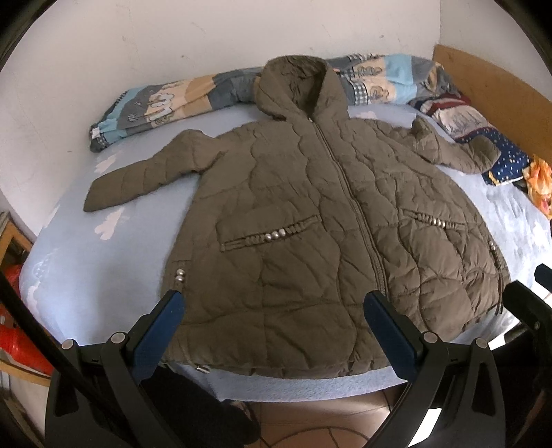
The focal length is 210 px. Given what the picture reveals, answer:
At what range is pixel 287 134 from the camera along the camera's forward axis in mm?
453

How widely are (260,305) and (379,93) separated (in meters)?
0.83

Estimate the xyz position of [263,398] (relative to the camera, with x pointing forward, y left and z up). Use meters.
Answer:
(0.196, 0.013, -0.203)

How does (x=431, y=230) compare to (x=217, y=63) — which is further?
(x=217, y=63)

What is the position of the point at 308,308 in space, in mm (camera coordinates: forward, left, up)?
(209, -35, -82)

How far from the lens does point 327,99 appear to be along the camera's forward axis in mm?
503

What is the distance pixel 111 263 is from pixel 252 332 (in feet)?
0.96

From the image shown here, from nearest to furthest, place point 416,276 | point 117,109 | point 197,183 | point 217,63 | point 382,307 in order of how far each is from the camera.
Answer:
1. point 382,307
2. point 416,276
3. point 197,183
4. point 117,109
5. point 217,63

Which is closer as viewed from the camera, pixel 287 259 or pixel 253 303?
pixel 253 303

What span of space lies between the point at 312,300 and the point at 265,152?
293 millimetres

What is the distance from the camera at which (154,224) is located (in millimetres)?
344

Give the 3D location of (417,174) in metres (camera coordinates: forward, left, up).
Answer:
(0.332, -0.274, 0.107)

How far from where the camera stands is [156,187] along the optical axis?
397 millimetres

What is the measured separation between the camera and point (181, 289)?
230 mm

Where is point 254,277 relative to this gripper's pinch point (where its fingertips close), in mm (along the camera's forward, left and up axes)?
(105, 23, -19)

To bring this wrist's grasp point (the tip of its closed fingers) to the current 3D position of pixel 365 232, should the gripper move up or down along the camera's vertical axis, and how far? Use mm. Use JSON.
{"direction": "up", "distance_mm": 31}

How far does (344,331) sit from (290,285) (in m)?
0.08

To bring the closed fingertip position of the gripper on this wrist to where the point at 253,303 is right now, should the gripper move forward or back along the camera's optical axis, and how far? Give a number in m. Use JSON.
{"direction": "forward", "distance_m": 0.086}

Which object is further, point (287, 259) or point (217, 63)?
point (217, 63)

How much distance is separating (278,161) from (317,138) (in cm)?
14.0

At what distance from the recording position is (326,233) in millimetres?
268

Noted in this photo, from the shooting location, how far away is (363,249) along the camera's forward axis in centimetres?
24.4

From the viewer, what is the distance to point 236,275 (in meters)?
0.24

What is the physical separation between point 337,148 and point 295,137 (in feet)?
0.33

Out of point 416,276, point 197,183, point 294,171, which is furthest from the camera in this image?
point 197,183

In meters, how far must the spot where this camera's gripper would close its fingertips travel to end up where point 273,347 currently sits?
0.10

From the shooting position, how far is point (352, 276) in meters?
0.22
